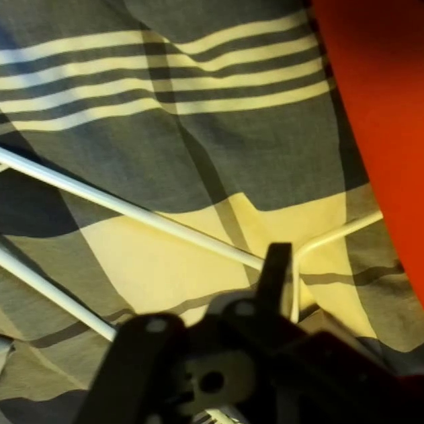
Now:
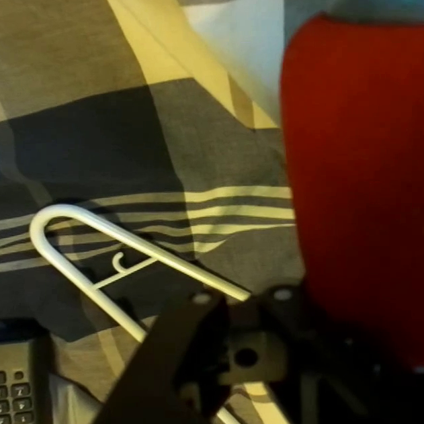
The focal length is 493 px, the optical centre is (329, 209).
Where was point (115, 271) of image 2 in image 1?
out of view
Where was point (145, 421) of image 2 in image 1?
on the gripper
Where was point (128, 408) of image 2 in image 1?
on the gripper
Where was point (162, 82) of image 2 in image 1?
out of view
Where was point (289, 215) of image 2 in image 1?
hidden
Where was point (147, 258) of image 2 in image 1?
out of view
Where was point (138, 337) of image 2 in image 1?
out of view
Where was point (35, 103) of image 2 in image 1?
out of view
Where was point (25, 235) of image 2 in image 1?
out of view
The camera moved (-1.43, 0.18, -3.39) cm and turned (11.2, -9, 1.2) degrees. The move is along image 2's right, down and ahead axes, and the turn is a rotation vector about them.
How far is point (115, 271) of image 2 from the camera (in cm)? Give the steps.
Match in image 1: out of view, so can't triangulate
Depth ≈ 30.0 cm
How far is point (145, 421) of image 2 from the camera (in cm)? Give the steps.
Match in image 1: it moves with the camera, so can't triangulate
Depth ≈ 8.1 cm
